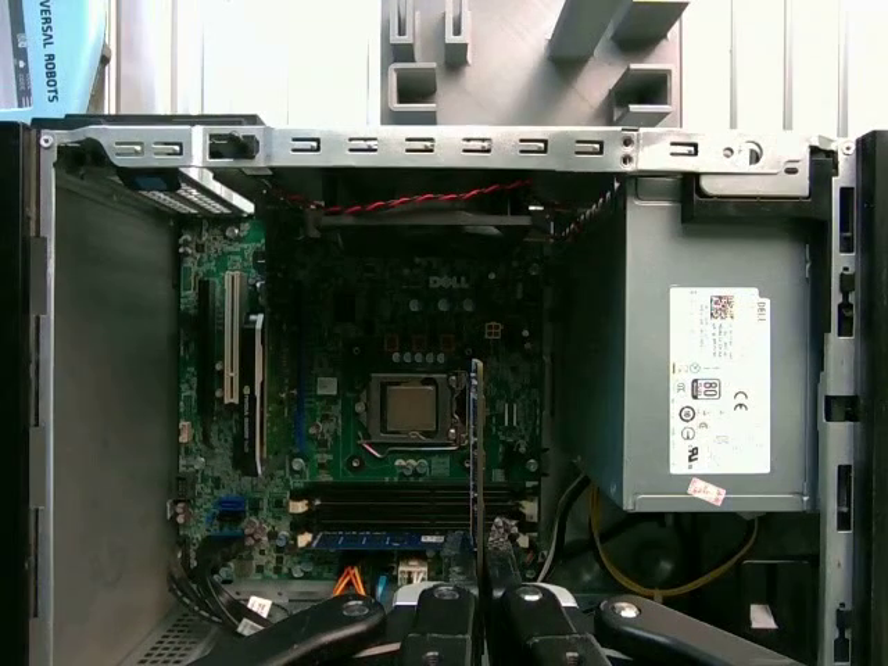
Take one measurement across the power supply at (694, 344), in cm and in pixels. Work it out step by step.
Physical span ≈ 12.1 cm
Opposite edges: (687, 510), (701, 219)
Span in the image = √((701 − 687)² + (510 − 219)²) = 291 px
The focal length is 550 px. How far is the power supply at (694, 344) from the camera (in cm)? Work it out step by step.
Distance = focal length × physical span / span in the image = 550 × 12.1 / 291 = 22.9 cm
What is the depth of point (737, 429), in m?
0.228
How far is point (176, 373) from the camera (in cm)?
36.9
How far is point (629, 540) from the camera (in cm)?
38.0
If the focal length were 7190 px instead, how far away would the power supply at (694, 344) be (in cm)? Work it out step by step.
Distance = focal length × physical span / span in the image = 7190 × 12.1 / 291 = 299.0 cm
